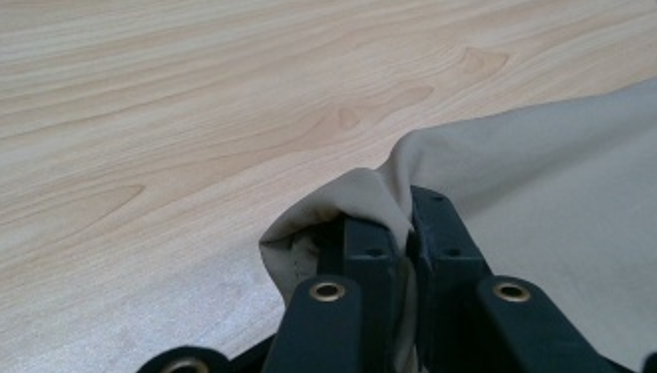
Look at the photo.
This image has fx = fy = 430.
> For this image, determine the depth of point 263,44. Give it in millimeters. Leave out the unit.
256
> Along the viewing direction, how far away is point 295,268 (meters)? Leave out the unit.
0.123
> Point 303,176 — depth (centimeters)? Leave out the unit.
20.5
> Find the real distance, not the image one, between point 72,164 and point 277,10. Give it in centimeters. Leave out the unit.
15.2
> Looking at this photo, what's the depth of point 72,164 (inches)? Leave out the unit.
7.8
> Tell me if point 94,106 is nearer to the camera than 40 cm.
yes
